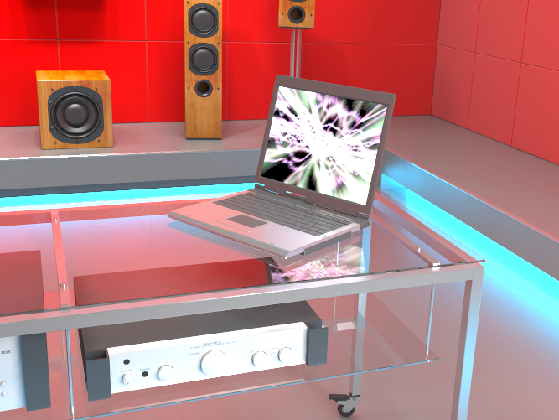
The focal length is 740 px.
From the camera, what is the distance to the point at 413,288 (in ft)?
9.79

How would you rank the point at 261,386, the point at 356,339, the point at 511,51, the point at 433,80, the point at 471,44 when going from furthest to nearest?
the point at 433,80, the point at 471,44, the point at 511,51, the point at 356,339, the point at 261,386

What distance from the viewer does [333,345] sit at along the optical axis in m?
1.53

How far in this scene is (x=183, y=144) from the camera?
4.17 m

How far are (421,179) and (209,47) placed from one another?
1.38 metres

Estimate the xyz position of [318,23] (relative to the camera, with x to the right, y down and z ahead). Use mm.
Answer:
(252, -1220, 4830)

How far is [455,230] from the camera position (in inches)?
144

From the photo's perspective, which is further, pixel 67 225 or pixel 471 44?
pixel 471 44

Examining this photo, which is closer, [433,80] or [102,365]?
[102,365]

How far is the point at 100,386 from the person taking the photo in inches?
51.1

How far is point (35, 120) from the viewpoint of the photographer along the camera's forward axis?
14.8 feet

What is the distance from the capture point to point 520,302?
9.44ft

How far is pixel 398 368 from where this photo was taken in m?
2.38

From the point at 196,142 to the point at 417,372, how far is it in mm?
2277

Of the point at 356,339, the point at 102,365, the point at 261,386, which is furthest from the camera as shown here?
the point at 356,339

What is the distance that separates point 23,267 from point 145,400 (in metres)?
0.32

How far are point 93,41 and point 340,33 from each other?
1.57 metres

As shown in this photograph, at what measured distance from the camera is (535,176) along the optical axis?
3.75 metres

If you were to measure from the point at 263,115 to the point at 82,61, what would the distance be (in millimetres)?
1169

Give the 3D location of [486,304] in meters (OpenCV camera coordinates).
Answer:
(0.81, 0.37, 2.85)

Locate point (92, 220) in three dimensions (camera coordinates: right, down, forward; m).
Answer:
(-0.39, 0.02, 1.60)

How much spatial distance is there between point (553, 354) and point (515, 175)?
1.46m

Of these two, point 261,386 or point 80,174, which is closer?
point 261,386
